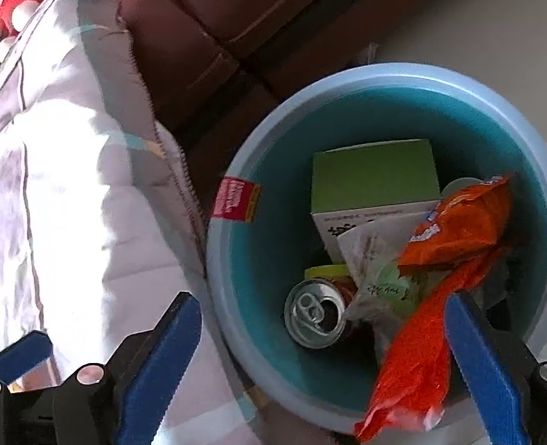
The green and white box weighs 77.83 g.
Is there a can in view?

Yes, there is a can in view.

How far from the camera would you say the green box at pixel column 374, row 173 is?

Estimated at 28.0 centimetres.

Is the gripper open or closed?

Open

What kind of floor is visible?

Dark brown, wood-like floor

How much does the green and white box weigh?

77.83 g

